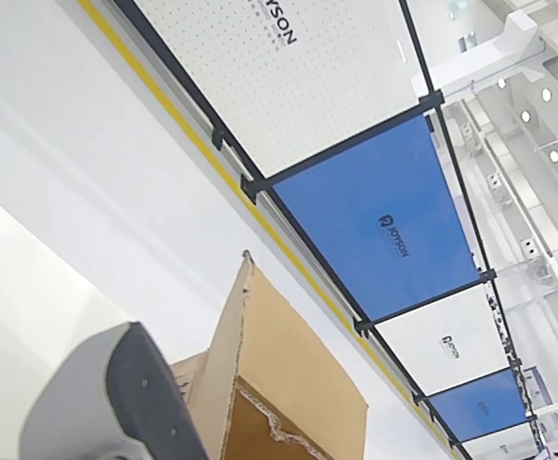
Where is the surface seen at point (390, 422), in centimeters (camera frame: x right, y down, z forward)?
(81.9, 143.7, 313.1)

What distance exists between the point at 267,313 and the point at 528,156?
860.5 centimetres

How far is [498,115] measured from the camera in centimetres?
817.7

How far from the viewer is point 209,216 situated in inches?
87.31

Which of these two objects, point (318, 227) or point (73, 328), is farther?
point (318, 227)

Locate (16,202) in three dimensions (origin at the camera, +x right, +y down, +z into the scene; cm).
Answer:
(-69.4, -6.3, 137.7)

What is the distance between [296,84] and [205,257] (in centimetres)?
94.0

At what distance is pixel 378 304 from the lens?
126.04 inches

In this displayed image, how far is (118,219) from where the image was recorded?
168.7cm

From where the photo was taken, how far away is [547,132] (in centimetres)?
753.7

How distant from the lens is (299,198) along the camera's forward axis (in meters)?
2.700

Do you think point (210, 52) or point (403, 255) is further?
point (403, 255)

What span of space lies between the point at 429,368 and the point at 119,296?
2.929 m

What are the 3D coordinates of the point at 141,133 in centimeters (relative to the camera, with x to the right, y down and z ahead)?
(-54.1, -37.5, 206.2)

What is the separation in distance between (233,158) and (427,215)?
3.852 feet

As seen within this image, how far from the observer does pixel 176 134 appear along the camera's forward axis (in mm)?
2301

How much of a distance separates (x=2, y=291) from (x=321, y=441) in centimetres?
35.0

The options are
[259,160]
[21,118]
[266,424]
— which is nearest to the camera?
[266,424]

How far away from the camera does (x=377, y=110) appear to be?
7.785ft

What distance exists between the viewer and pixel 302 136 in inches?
97.70

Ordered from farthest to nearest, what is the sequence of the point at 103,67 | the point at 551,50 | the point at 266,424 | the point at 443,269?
the point at 551,50 > the point at 443,269 > the point at 103,67 > the point at 266,424

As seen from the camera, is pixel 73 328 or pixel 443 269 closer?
pixel 73 328

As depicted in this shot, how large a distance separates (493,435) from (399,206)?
3160 mm
